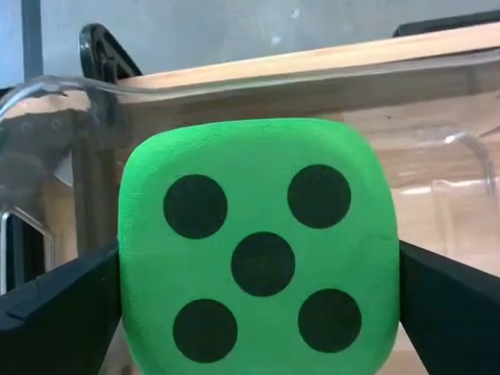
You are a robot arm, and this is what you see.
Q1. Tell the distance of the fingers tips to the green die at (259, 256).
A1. 2.1 cm

